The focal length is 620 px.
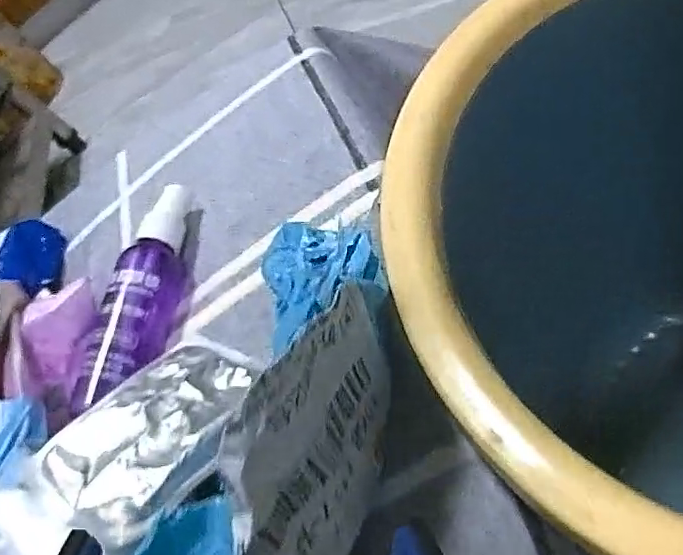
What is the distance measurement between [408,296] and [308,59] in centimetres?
20.6

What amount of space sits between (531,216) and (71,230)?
0.912ft

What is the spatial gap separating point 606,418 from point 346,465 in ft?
0.748

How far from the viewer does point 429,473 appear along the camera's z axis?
17.6 cm

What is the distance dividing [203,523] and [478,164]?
16.3 centimetres

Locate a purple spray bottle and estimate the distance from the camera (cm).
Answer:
(135, 307), 25.6 cm

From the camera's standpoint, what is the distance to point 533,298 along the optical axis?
0.929 ft

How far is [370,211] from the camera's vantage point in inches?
9.71

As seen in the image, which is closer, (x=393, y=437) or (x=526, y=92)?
(x=393, y=437)

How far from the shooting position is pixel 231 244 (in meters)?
0.280

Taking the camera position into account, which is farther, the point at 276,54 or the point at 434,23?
the point at 434,23

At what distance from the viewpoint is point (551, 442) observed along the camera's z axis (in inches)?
5.43

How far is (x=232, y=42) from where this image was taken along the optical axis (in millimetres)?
915

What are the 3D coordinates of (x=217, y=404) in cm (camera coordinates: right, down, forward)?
(-4.4, 4.5, 21.3)

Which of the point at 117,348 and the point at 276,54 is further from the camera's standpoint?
the point at 276,54

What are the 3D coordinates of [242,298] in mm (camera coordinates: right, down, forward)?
(-42, 9, 258)

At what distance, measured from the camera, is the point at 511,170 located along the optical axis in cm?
24.7

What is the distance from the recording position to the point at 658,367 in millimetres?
323
